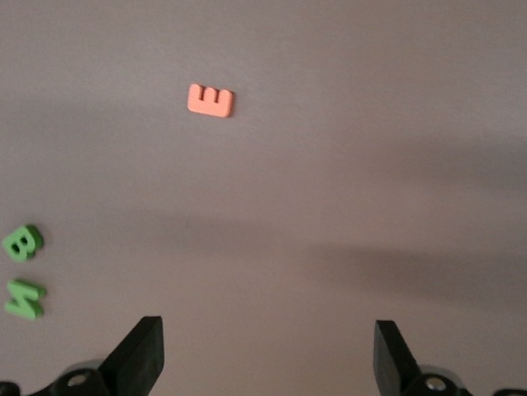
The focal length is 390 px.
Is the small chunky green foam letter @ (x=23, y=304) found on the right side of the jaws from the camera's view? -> No
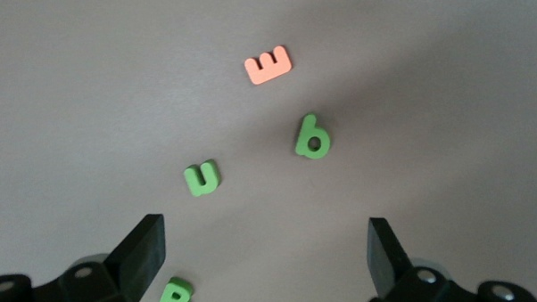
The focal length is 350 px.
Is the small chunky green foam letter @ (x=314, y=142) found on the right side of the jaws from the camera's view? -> Yes
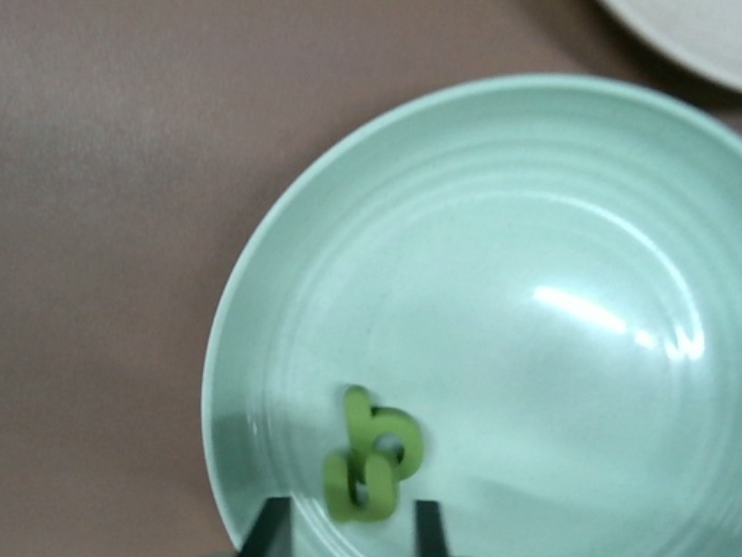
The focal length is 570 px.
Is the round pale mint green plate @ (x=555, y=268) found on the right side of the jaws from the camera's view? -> Yes
